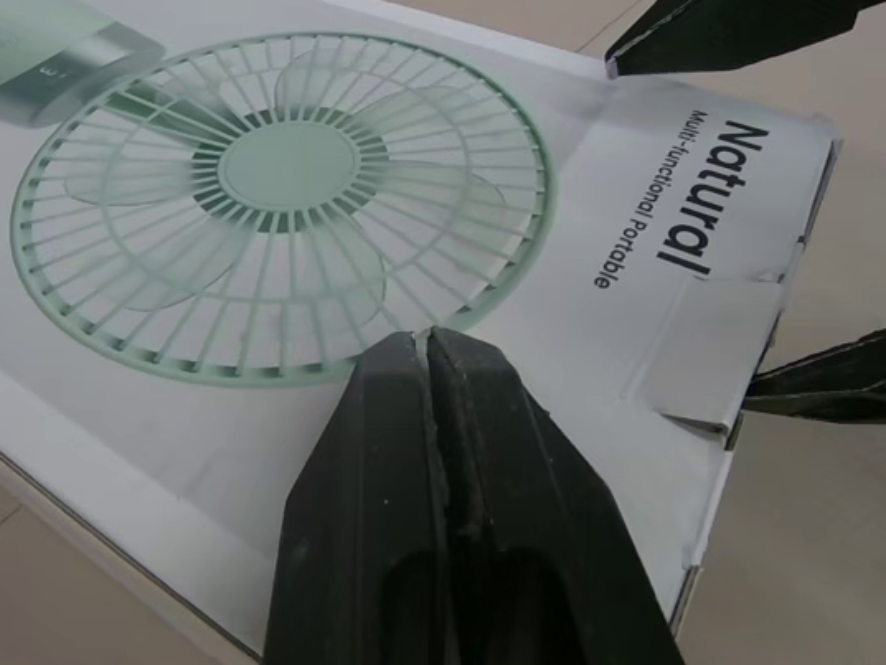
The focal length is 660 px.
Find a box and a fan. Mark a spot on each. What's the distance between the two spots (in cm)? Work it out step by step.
Box: pixel (172, 177), depth ≈ 13.2 cm
Fan: pixel (268, 205), depth ≈ 12.7 cm
Offset in the image plane ≈ 2.2 cm
Depth offset = 13.2 - 12.7 = 0.5 cm
Straight-line distance = √(offset in the image plane² + depth offset²) = √(2.2² + 0.5²) = 2.3 cm
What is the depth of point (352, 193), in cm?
12.9
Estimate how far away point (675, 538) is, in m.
0.090
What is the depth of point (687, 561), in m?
0.088
